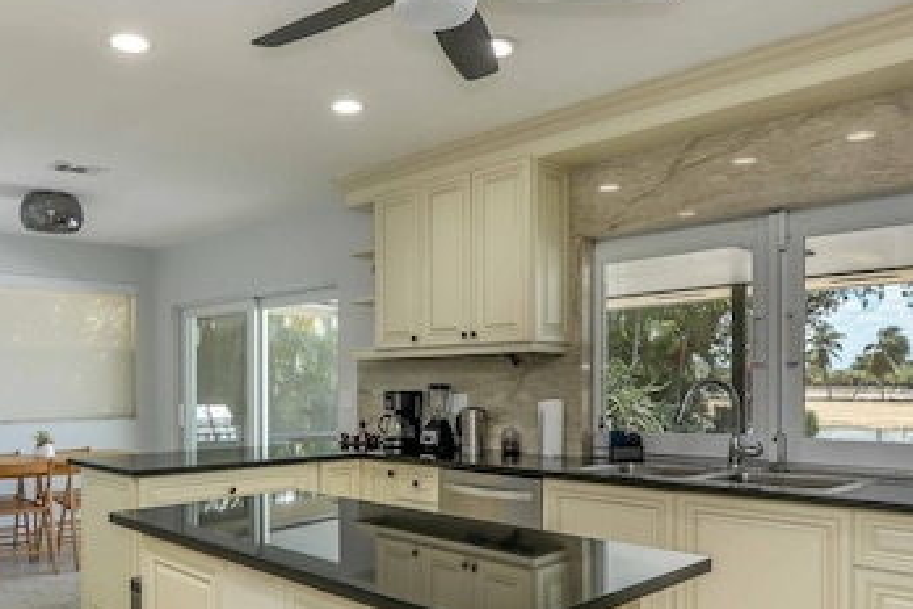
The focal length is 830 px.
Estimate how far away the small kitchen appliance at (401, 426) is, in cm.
484.4
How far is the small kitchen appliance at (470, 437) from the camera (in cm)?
449.2
